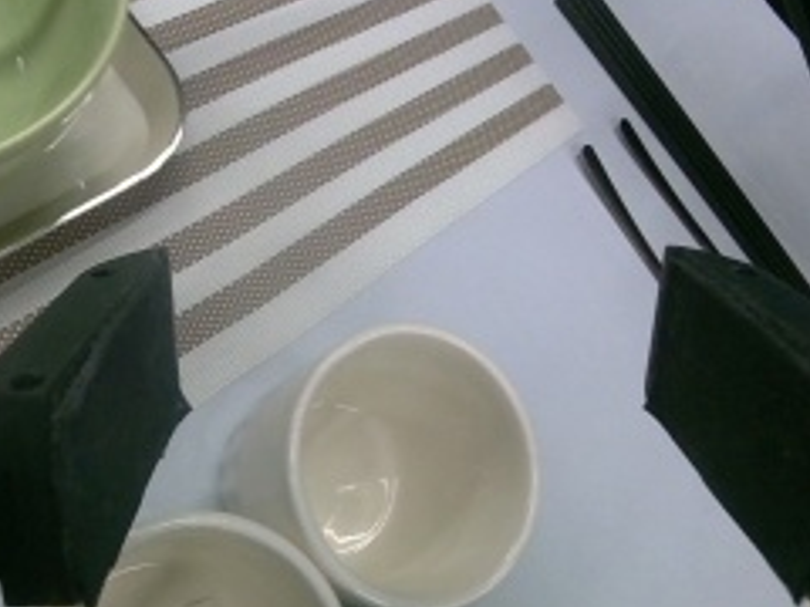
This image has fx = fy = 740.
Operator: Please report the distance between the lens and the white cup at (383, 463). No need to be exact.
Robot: Approx. 22 centimetres.
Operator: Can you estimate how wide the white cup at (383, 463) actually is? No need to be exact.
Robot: Approx. 6 centimetres.
